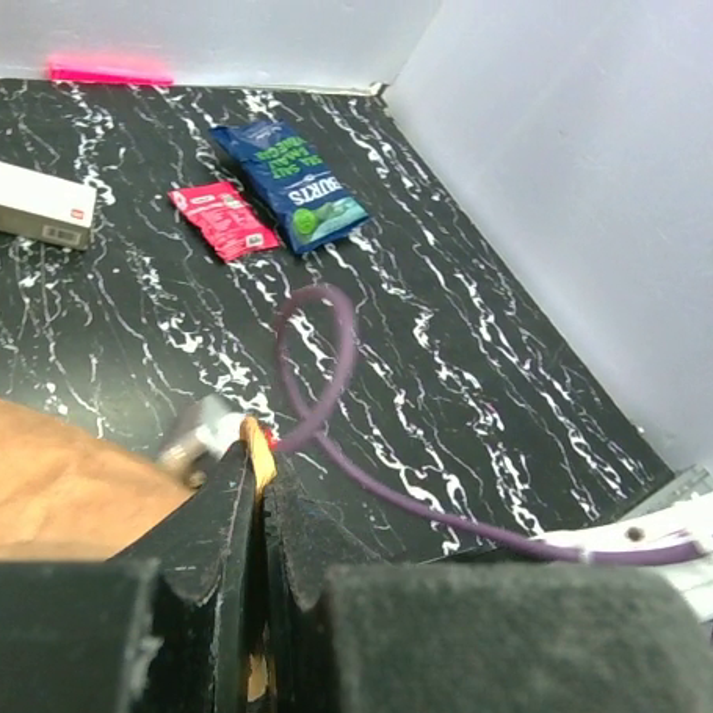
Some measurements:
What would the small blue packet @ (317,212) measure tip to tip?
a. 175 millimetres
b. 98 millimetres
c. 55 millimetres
a. 175 millimetres
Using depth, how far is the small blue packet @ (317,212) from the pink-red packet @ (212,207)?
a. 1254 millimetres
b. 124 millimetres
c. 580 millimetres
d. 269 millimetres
b. 124 millimetres
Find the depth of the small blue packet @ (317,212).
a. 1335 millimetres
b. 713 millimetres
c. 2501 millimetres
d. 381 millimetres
b. 713 millimetres
